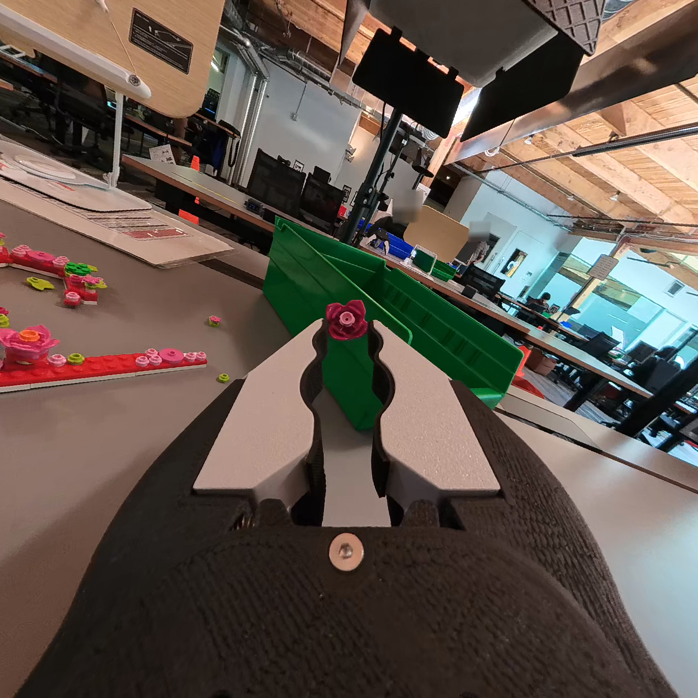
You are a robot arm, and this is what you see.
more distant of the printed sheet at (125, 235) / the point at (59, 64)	the point at (59, 64)
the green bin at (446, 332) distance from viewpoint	40.3 cm
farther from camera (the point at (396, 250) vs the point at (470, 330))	the point at (396, 250)
